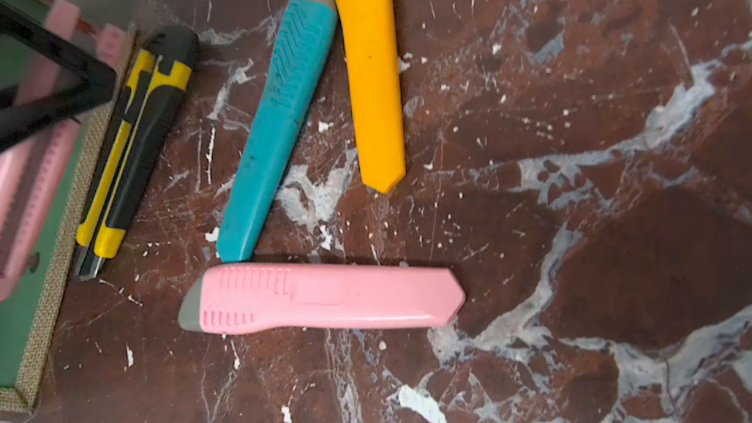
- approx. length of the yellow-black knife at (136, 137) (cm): 15.7
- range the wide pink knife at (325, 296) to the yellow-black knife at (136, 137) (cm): 16.4
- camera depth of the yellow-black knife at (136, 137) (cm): 30.2
